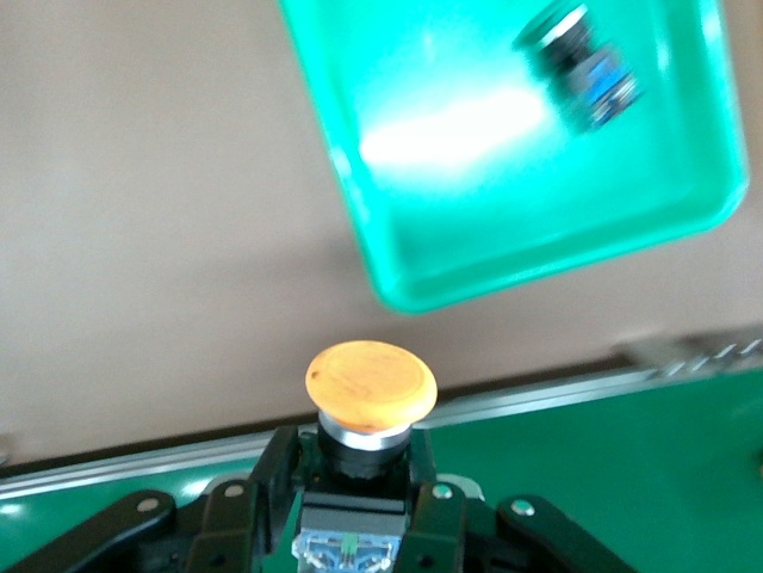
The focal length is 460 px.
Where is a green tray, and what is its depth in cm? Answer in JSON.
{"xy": [416, 239], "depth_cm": 34.3}
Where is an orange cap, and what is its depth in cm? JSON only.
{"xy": [371, 386], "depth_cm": 13.7}
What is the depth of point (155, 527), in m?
0.10
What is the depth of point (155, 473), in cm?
33.0
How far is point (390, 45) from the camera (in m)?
0.32
